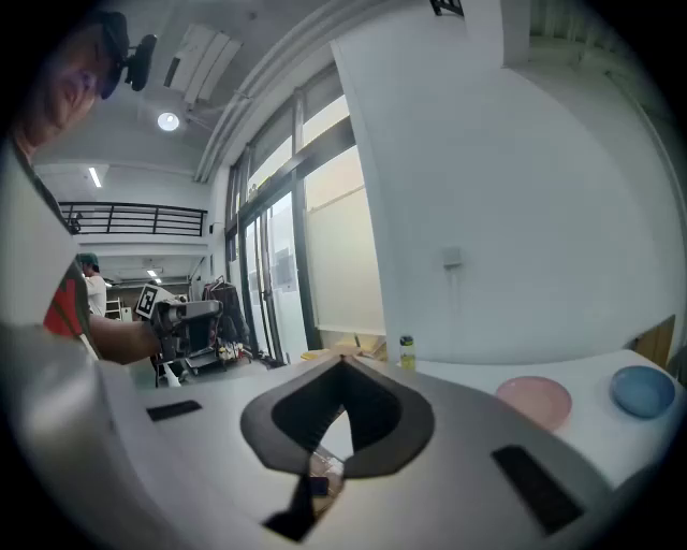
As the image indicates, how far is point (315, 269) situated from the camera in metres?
1.596

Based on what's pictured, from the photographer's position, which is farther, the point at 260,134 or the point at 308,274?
the point at 260,134

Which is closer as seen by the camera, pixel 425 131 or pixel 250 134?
pixel 425 131

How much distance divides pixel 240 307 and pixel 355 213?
252.4 cm

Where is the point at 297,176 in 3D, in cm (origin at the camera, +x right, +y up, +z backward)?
(-52.6, 110.8, -162.8)

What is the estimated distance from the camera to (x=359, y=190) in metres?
1.276

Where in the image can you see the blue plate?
(642,390)

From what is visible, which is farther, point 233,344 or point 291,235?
point 233,344

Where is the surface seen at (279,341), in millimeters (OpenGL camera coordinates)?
(-866, -880, -1992)

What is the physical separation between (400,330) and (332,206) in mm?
1203

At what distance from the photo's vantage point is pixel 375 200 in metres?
0.844

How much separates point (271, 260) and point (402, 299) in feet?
5.871

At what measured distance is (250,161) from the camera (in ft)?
8.517

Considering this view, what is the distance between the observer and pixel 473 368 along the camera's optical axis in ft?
1.778

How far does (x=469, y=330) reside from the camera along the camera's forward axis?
615mm

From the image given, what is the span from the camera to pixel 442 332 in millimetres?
684

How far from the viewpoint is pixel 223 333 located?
2.070 meters

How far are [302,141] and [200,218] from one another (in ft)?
12.308
